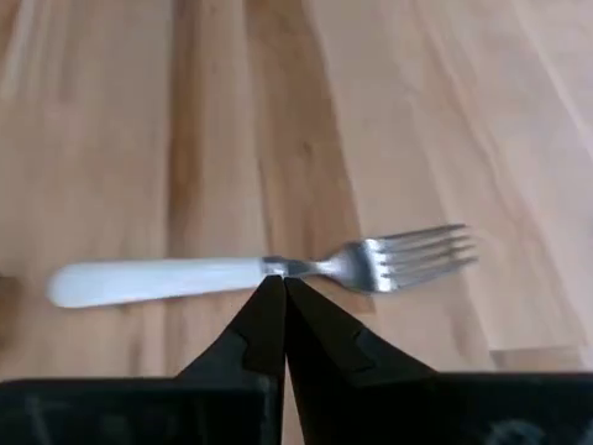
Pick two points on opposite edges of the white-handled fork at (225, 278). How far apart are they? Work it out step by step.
Real size ≈ 18.1 cm
Edges: (50, 297), (469, 253)
Size in the image = sqrt((469 - 50)^2 + (297 - 253)^2) = 421 px
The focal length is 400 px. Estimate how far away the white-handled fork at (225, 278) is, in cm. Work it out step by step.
Distance from the camera = focal length * real size / size in the image = 400 * 18.1 / 421 = 17.2 cm
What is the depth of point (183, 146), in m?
0.199
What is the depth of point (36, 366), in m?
0.151
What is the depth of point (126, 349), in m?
0.156
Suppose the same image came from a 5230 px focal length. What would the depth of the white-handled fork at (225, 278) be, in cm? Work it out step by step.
Distance from the camera = focal length * real size / size in the image = 5230 * 18.1 / 421 = 224.9 cm
